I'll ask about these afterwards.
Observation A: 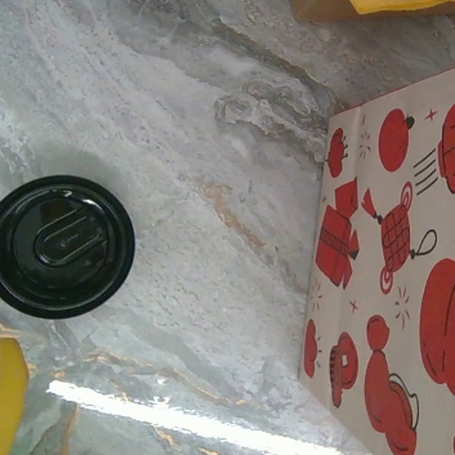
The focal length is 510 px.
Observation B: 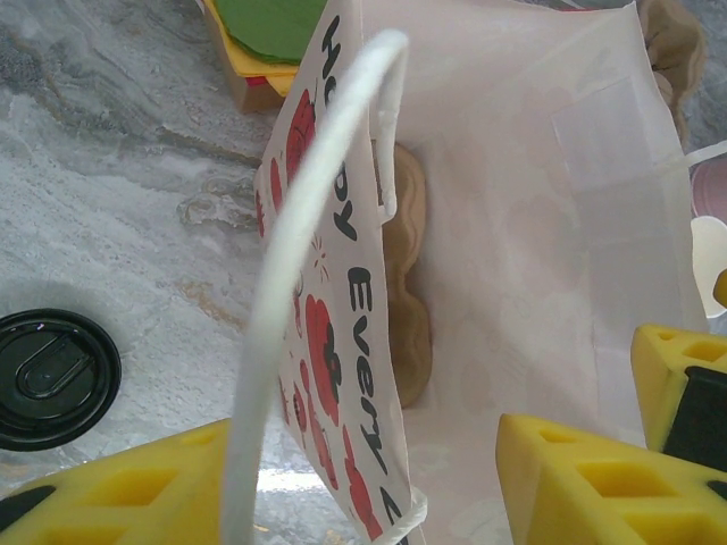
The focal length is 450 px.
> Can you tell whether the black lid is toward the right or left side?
Left.
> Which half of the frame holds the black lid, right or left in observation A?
Left.
